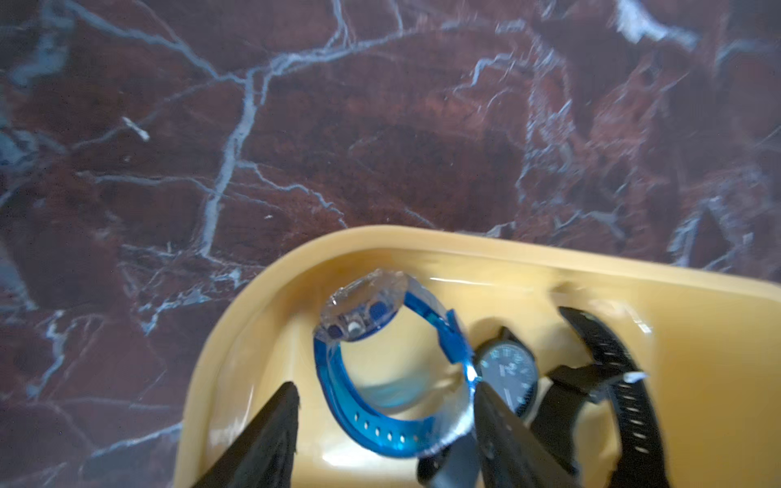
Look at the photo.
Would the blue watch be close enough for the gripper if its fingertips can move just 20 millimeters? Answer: no
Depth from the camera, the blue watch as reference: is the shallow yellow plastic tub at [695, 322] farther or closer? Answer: farther
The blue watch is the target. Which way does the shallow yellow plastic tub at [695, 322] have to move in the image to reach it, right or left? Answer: left
